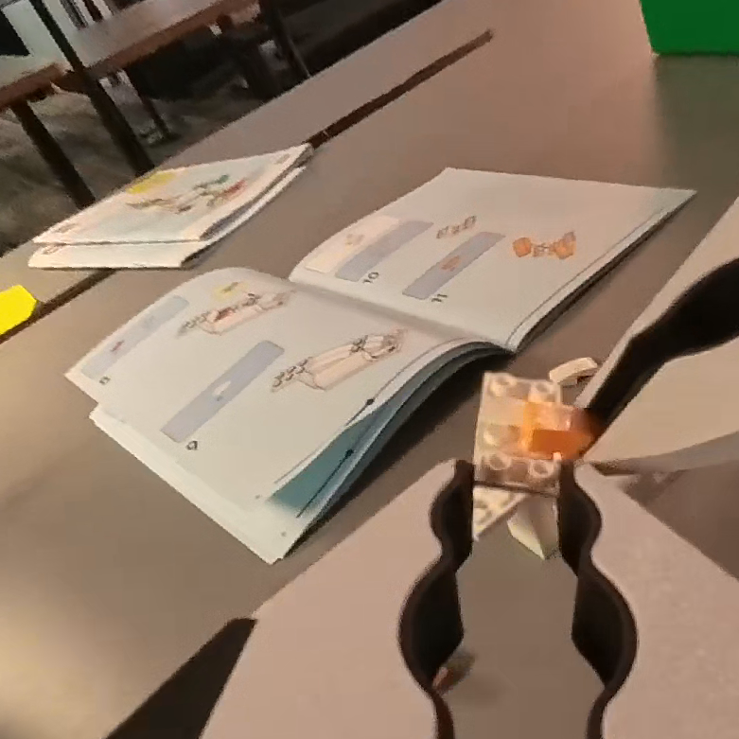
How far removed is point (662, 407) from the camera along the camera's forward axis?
131 mm

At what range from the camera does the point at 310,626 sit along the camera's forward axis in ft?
0.30

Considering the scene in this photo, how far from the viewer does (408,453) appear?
28.2 centimetres

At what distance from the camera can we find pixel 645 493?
216 millimetres

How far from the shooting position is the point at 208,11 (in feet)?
7.88

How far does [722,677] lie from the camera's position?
0.243 feet

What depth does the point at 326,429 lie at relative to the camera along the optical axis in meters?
0.28

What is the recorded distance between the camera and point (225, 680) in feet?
0.28

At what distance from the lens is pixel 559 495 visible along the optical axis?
0.13 meters
